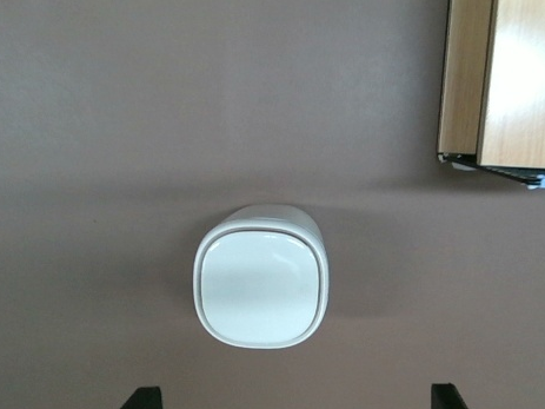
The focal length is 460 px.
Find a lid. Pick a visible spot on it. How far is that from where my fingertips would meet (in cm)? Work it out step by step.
Where the fingertips would meet: at (301, 381), depth ≈ 15.5 cm
Lid: at (258, 301), depth ≈ 44.7 cm
Ahead = object depth − fingertip depth = 44.7 − 15.5 = 29.2 cm
Right of the fingertips ≈ -6.1 cm
Down from the fingertips ≈ 2.2 cm
Total distance = √(ahead² + right² + down²) = √(29.2² + (-6.1)² + 2.2²) = 29.9 cm
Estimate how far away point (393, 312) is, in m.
0.60
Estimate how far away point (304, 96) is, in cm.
53.9
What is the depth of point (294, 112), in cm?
54.3
